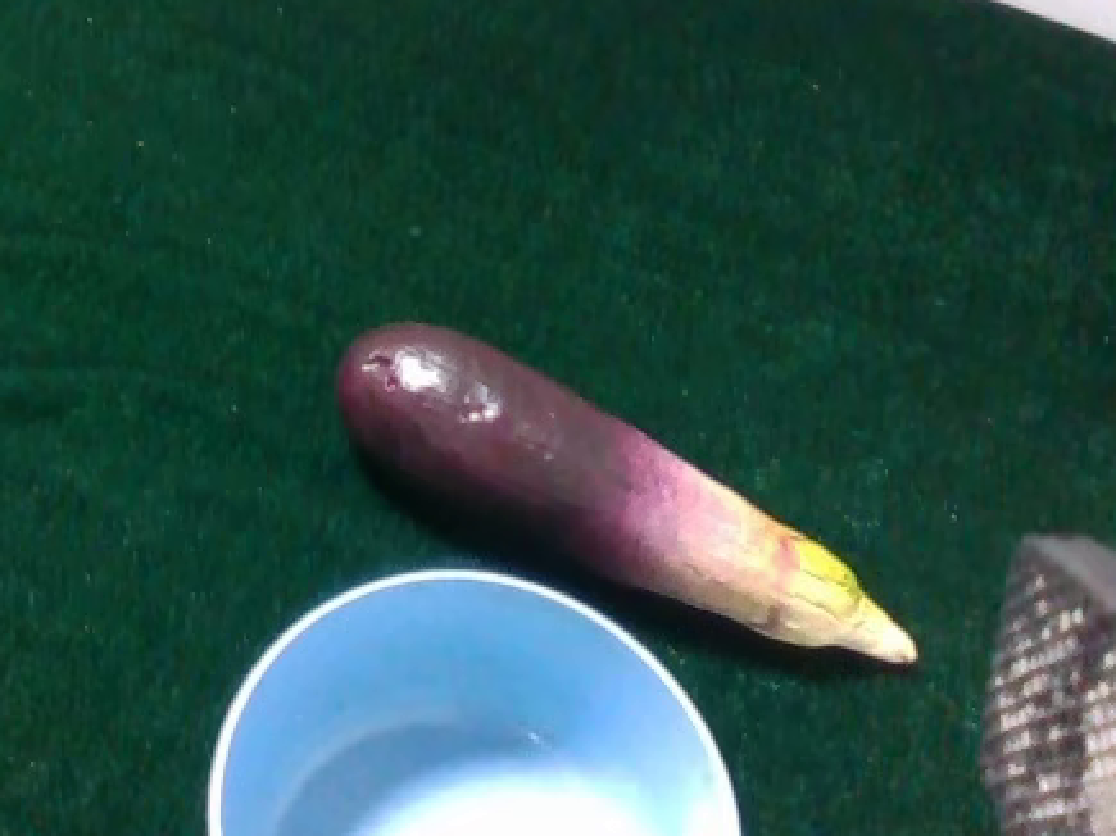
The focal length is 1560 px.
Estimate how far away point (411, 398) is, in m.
0.432
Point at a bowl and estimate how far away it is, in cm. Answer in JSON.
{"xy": [447, 724], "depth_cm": 39.8}
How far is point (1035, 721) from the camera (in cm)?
10.6
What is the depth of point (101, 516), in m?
0.438
